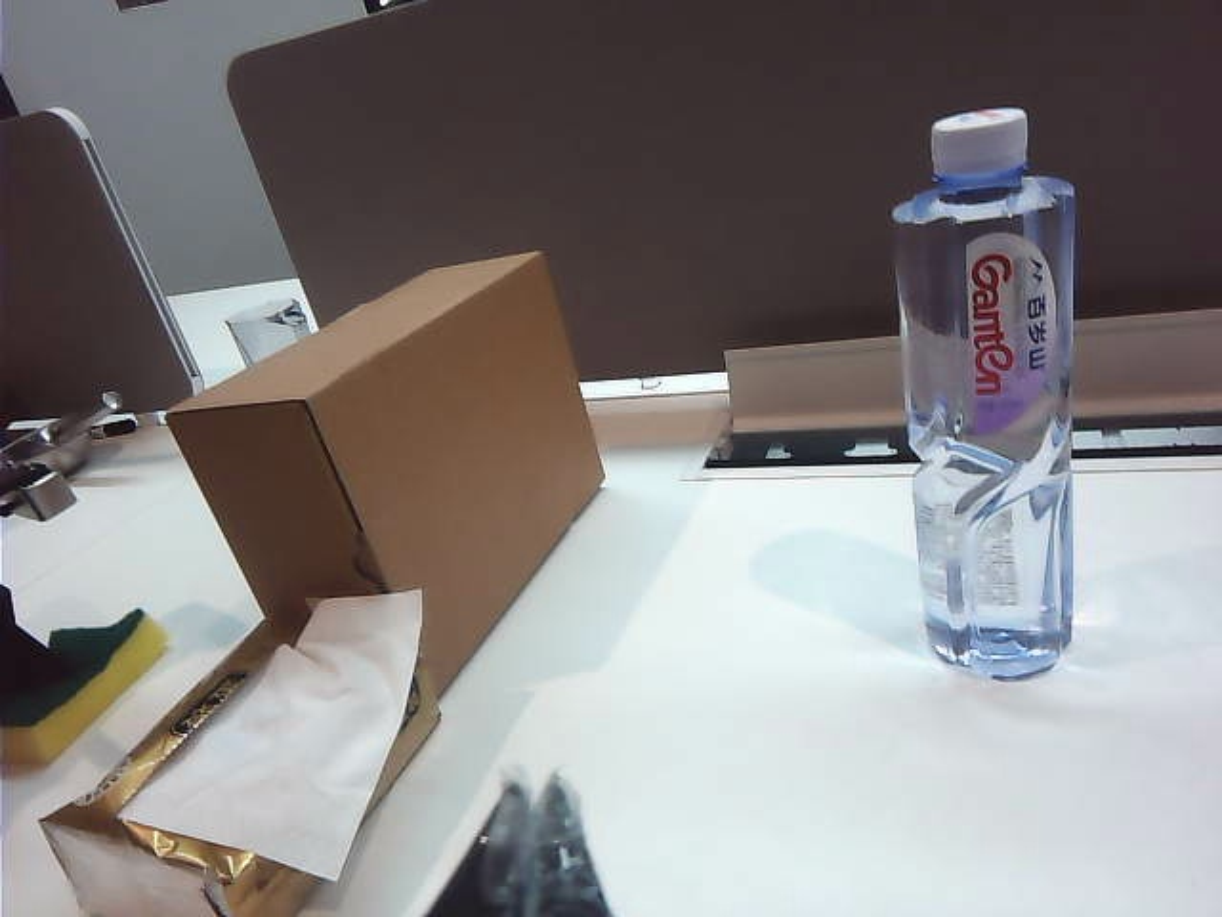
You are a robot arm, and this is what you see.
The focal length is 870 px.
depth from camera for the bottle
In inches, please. 12.8
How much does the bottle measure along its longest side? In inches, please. 9.2
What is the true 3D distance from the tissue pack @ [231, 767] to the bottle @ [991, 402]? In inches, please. 13.0
